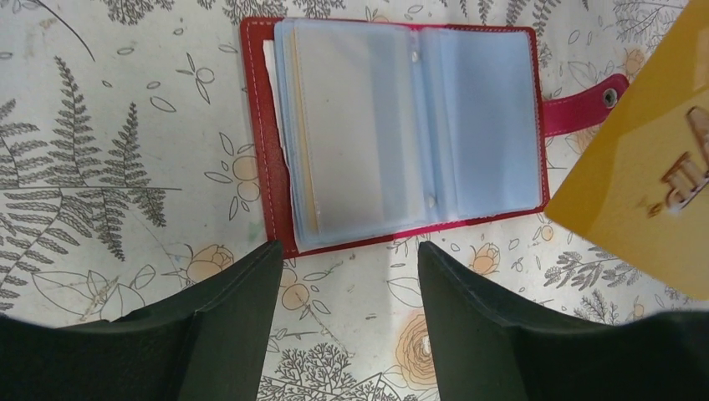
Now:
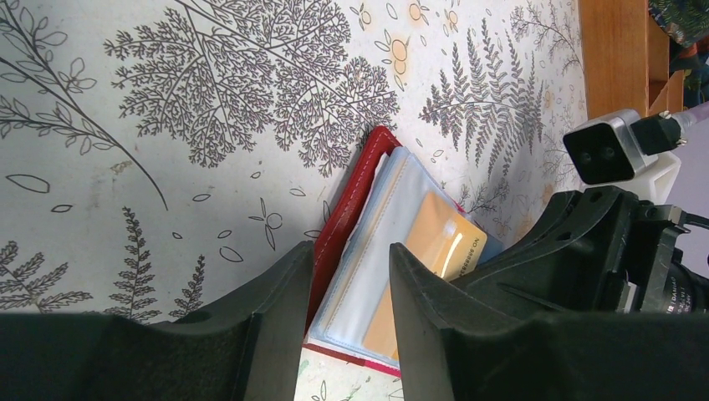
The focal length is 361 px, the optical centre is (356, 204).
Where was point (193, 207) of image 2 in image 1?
[118, 59]
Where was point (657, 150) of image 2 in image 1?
out of view
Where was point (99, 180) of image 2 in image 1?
[31, 34]
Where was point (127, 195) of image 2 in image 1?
[57, 47]
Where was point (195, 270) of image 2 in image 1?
[128, 115]
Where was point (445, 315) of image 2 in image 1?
on the gripper
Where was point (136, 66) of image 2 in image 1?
out of view
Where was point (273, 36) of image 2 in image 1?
out of view
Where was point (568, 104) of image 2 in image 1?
out of view
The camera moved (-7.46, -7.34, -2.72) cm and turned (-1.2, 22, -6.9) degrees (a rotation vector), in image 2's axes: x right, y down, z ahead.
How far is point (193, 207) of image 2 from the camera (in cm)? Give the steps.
Match in image 1: (118, 59)
Lens distortion: small
Corrected for the turn = (118, 59) rotated by (1.2, -22, 6.9) degrees = (-137, -70)
Disparity in x = -137 - 193 = -330 px
Pixels from centre = -137 - 356 = -493 px
Depth = (focal length * move right - pixels from centre * move ahead) / disparity = (361 * (-7.46) - (-493) * (-2.72)) / (-330) = (-2693.06 - 1340.96) / (-330) = -4034.02 / (-330) = 12.2 cm
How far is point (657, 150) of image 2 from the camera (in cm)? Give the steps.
Match in image 1: out of view, so can't triangulate
Estimated depth: about 21.6 cm
